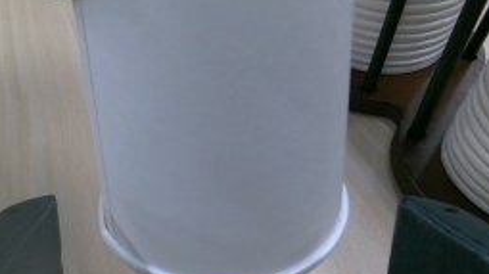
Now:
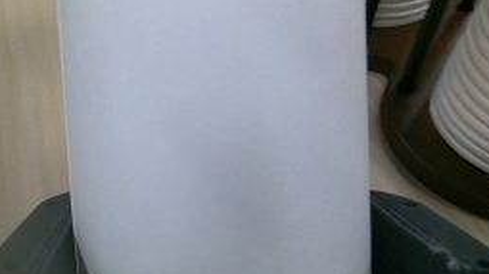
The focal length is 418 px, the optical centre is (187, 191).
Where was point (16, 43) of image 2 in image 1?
[26, 80]
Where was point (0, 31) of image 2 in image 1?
[10, 69]
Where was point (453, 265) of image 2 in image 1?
on the gripper
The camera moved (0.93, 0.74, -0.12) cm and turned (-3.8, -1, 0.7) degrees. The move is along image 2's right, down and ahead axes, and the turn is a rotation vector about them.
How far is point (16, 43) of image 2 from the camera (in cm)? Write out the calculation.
Match in image 1: (26, 80)
Lens distortion: small
With the camera's turn undone = (26, 80) rotated by (3.8, 1, -0.7) degrees = (30, 53)
Shift in x = 30 - 16 = 14 px
Pixels from centre = 30 - 187 = -157 px
Depth = (focal length · move right - pixels from centre · move ahead) / shift = (418 · 0.93 - (-157) · (-0.12)) / 14 = (388.74 - 18.84) / 14 = 369.9 / 14 = 26.4 cm
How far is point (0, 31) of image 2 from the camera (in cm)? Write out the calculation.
Match in image 1: (10, 69)
Lens distortion: small
With the camera's turn undone = (10, 69) rotated by (3.8, 1, -0.7) degrees = (13, 41)
Shift in x = 13 - 0 = 13 px
Pixels from centre = 13 - 187 = -174 px
Depth = (focal length · move right - pixels from centre · move ahead) / shift = (418 · 0.93 - (-174) · (-0.12)) / 13 = (388.74 - 20.88) / 13 = 367.86 / 13 = 28.3 cm
